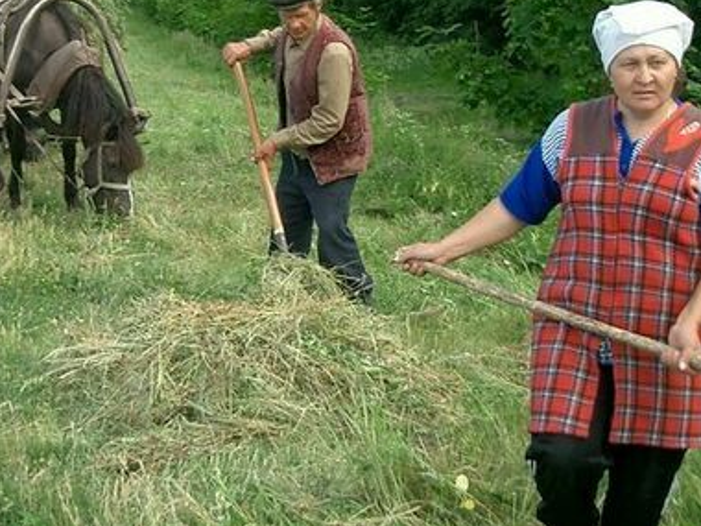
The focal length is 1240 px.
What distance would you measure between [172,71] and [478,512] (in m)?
20.1

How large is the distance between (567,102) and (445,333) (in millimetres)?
2847

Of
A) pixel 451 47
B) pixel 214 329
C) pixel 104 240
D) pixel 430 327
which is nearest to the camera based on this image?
pixel 214 329

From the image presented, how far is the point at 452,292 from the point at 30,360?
2422 millimetres

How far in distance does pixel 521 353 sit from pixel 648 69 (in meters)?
2.96

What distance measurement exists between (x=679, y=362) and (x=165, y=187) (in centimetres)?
765

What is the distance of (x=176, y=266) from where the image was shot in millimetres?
7231

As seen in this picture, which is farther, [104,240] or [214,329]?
[104,240]

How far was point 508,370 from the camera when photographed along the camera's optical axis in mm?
5662

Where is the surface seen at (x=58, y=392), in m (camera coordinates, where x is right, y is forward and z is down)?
(-1.24, 5.23, 0.55)

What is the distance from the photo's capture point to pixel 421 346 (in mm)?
5803

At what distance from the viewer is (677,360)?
3.12 metres

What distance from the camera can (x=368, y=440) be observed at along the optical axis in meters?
4.50

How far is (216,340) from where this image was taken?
16.9 feet

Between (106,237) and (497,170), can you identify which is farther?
(497,170)

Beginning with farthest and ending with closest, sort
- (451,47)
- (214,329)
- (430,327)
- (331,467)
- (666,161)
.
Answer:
(451,47), (430,327), (214,329), (331,467), (666,161)

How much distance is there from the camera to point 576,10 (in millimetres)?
8087

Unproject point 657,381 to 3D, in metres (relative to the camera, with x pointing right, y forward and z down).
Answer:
(0.80, 3.29, 0.31)

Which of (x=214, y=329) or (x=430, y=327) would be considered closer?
(x=214, y=329)

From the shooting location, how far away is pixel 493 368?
5648 millimetres

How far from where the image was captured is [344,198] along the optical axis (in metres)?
6.32

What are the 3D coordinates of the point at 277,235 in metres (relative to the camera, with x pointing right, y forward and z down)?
(-0.38, 6.48, -0.15)

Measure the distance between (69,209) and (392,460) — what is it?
5326 mm
